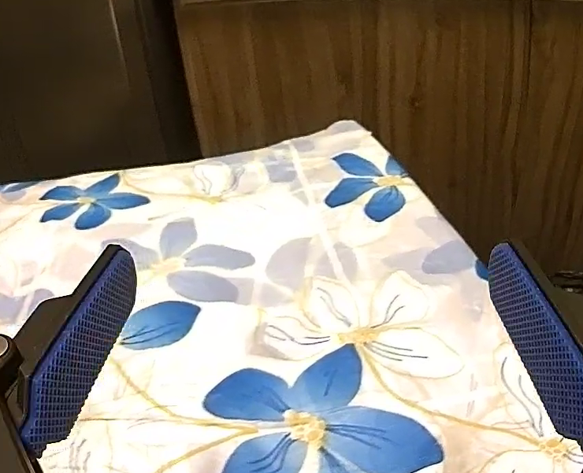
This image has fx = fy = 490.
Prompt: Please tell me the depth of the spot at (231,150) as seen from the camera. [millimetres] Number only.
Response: 926

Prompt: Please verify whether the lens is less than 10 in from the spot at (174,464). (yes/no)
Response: Yes

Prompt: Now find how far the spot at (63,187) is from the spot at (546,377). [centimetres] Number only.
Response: 41.4

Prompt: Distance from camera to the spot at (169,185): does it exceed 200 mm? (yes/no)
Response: Yes

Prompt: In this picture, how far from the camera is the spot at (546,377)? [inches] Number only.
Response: 3.3

